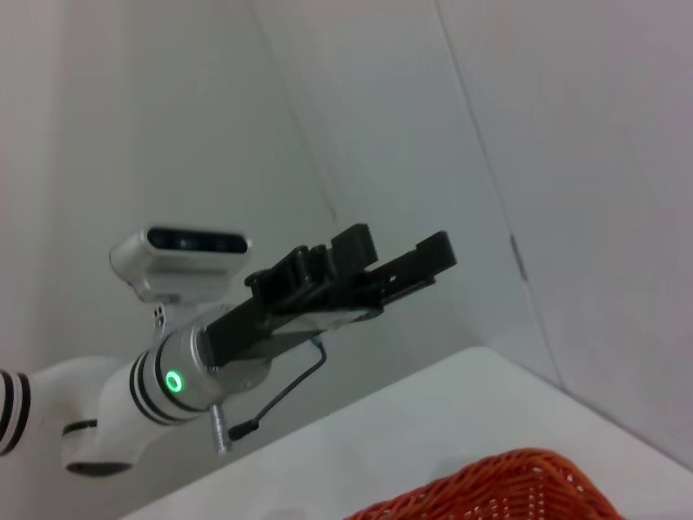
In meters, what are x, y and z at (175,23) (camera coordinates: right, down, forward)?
(-0.255, -0.342, 0.949)

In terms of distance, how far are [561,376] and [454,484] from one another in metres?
0.21

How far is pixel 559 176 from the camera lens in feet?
1.57

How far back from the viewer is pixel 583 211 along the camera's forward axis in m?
0.47

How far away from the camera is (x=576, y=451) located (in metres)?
0.55

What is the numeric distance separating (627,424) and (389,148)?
391 mm

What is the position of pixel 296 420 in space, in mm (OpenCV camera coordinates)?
(-90, 248, 1021)

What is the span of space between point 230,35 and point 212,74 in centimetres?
6.4

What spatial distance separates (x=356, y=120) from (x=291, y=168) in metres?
0.24

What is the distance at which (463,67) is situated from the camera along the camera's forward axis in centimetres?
54.4

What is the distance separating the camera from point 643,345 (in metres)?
0.47

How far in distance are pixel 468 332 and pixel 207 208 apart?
45.2cm

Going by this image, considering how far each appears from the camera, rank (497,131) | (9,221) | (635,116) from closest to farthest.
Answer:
(635,116) → (497,131) → (9,221)

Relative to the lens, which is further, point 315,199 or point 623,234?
point 315,199

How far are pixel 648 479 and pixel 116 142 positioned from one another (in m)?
0.79

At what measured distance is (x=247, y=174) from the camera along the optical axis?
3.348ft

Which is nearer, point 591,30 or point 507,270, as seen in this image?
point 591,30

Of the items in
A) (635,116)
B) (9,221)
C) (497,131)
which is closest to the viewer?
(635,116)

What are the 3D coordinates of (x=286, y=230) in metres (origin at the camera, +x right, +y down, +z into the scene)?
(-0.109, -0.051, 1.057)

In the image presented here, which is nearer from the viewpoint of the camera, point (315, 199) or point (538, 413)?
point (538, 413)

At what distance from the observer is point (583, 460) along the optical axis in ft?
1.74

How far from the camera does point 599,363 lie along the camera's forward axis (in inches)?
21.41

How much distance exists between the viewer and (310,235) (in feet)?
3.52
